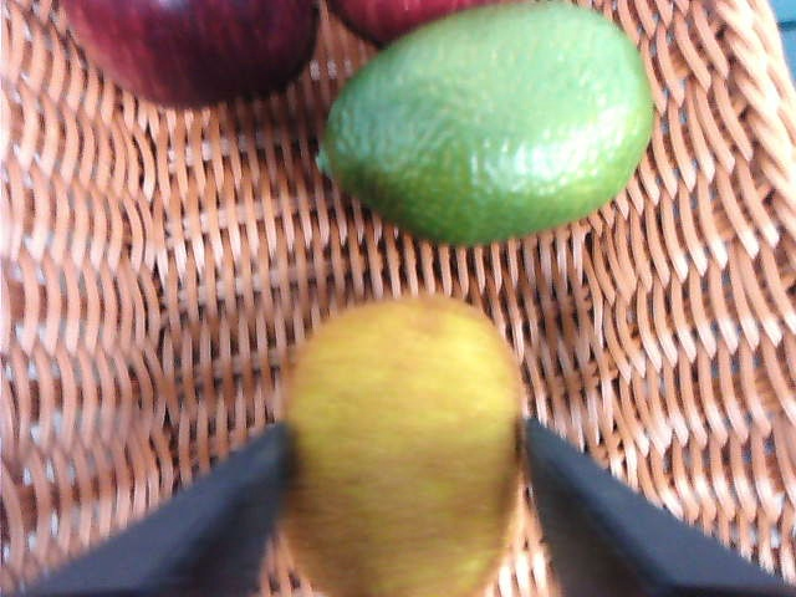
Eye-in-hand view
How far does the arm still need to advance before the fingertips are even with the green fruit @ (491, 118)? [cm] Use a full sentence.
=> Looking down the gripper's axis, the fingertips are behind the green fruit @ (491, 118) by 2.8 cm.
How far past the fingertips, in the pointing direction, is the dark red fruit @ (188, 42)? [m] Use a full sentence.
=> The forward distance from the fingertips along the gripper's axis to the dark red fruit @ (188, 42) is 0.041 m.
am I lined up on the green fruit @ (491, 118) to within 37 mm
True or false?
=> False.
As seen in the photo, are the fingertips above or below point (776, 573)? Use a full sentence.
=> The fingertips appear above point (776, 573) in the photo.
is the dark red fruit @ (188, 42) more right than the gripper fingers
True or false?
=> False.
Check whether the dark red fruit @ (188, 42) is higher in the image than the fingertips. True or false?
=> True.
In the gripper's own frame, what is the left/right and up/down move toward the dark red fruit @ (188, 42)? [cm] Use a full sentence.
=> To line the gripper up with the dark red fruit @ (188, 42) in its own frame, it should move 5.2 cm left and 8.1 cm up.
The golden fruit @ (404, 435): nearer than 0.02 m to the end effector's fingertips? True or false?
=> True.
